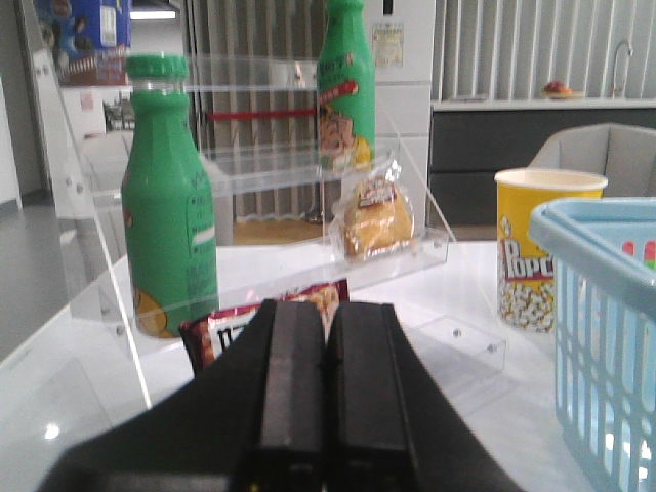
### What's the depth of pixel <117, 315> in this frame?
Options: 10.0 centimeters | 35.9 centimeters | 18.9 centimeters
35.9 centimeters

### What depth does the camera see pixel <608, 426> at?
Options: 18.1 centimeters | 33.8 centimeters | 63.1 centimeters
33.8 centimeters

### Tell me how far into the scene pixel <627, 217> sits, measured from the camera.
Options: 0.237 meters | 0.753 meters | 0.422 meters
0.422 meters

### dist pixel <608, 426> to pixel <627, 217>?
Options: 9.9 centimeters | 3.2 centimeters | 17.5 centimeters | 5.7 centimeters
17.5 centimeters

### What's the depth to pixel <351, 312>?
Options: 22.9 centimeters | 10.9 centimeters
10.9 centimeters

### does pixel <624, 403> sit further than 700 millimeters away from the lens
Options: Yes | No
No

